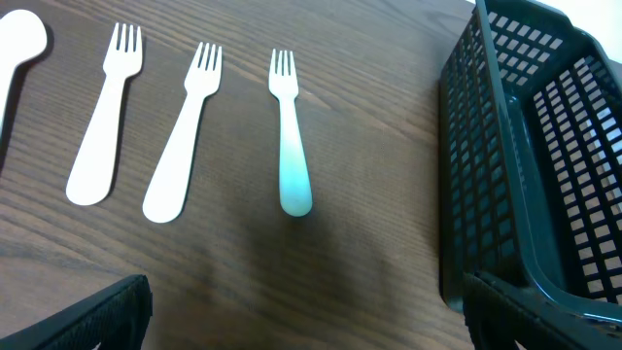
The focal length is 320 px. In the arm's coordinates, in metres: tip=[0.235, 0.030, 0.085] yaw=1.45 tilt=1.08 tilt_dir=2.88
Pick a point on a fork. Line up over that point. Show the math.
Fork: at (162, 204)
Where the gripper would land: (265, 334)
Gap right in the picture ~ -0.072 m
Gap up in the picture ~ 0.070 m
Picture right, in the arm's axes = (cos(yaw), sin(yaw)) = (cos(1.45), sin(1.45)) = (0.121, 0.993)
Picture up, in the arm's axes = (-sin(yaw), cos(yaw)) = (-0.993, 0.121)
Move = gap right * picture right + gap up * picture up = -0.072 * (0.121, 0.993) + 0.070 * (-0.993, 0.121) = (-0.078, -0.063) m
New position = tip + move = (0.235, 0.030) + (-0.078, -0.063) = (0.157, -0.033) m
Length of the move = sqrt((-0.078)**2 + (-0.063)**2) = 0.100 m
Lined up to begin with (within 0.02 m)? 0.100 >= 0.02, so no
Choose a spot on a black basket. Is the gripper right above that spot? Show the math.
Black basket: at (530, 98)
Where the gripper would land: (265, 334)
Gap right in the picture ~ 0.263 m
Gap up in the picture ~ 0.240 m
Picture right, in the arm's axes = (cos(yaw), sin(yaw)) = (cos(1.45), sin(1.45)) = (0.121, 0.993)
Picture up, in the arm's axes = (-sin(yaw), cos(yaw)) = (-0.993, 0.121)
Move = gap right * picture right + gap up * picture up = 0.263 * (0.121, 0.993) + 0.240 * (-0.993, 0.121) = (-0.206, 0.290) m
New position = tip + move = (0.235, 0.030) + (-0.206, 0.290) = (0.029, 0.320) m
Length of the move = sqrt((-0.206)**2 + 0.290**2) = 0.356 m
Lined up (within 0.02 m)? 0.356 >= 0.02, so no
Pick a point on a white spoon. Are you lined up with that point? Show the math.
White spoon: at (22, 29)
Where the gripper would land: (265, 334)
Gap right in the picture ~ -0.203 m
Gap up in the picture ~ 0.195 m
Picture right, in the arm's axes = (cos(yaw), sin(yaw)) = (cos(1.45), sin(1.45)) = (0.121, 0.993)
Picture up, in the arm's axes = (-sin(yaw), cos(yaw)) = (-0.993, 0.121)
Move = gap right * picture right + gap up * picture up = -0.203 * (0.121, 0.993) + 0.195 * (-0.993, 0.121) = (-0.218, -0.178) m
New position = tip + move = (0.235, 0.030) + (-0.218, -0.178) = (0.017, -0.148) m
Length of the move = sqrt((-0.218)**2 + (-0.178)**2) = 0.281 m
Lined up (within 0.02 m)? 0.281 >= 0.02, so no
